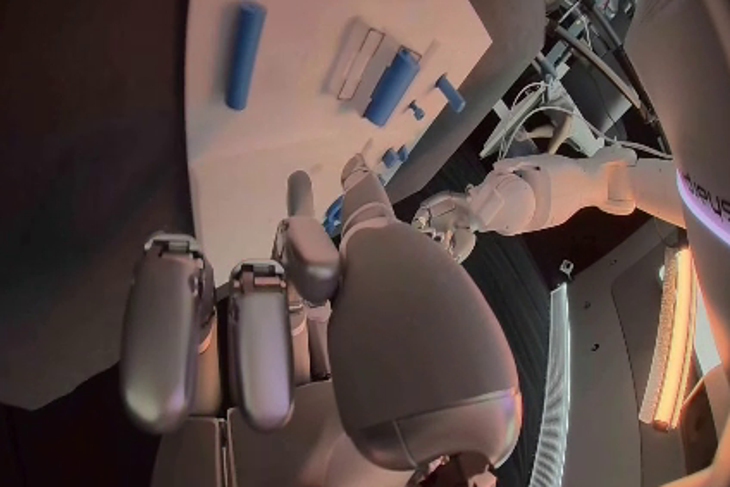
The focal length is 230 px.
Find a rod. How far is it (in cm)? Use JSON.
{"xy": [241, 57], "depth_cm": 9.6}
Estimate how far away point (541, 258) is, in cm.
239.7
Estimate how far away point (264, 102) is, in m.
0.145
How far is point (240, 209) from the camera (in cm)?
22.1
